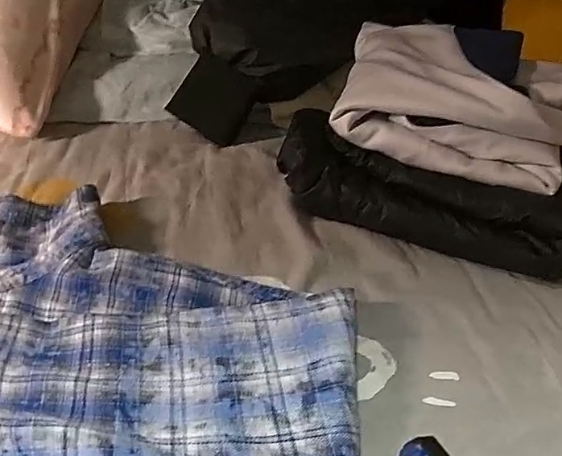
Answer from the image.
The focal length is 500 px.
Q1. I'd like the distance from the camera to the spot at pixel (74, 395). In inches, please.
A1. The spot at pixel (74, 395) sits 9.8 inches from the camera.

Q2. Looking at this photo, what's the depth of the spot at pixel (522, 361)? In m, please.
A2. Along the camera's viewing axis, the spot at pixel (522, 361) is 0.308 meters out.

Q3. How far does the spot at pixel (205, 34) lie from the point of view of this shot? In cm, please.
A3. The depth of the spot at pixel (205, 34) is 53.3 centimeters.

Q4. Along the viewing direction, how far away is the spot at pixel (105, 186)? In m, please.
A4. The estimated depth of the spot at pixel (105, 186) from the camera is 0.469 meters.

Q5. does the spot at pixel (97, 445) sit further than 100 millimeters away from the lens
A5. Yep

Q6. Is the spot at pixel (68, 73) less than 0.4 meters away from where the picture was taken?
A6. Nope

